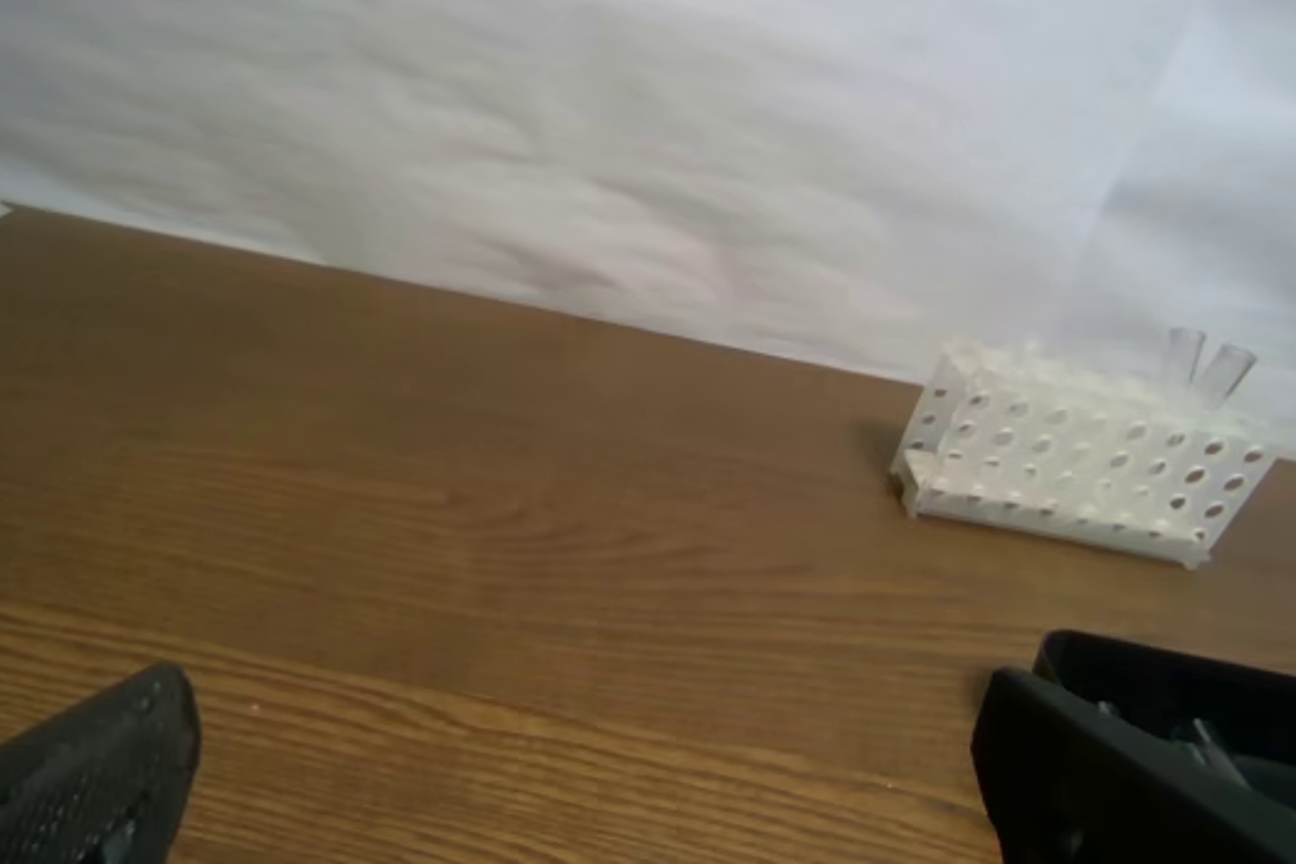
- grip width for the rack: 9.6 cm
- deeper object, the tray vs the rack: The rack
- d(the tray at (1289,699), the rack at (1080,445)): 15.6 cm
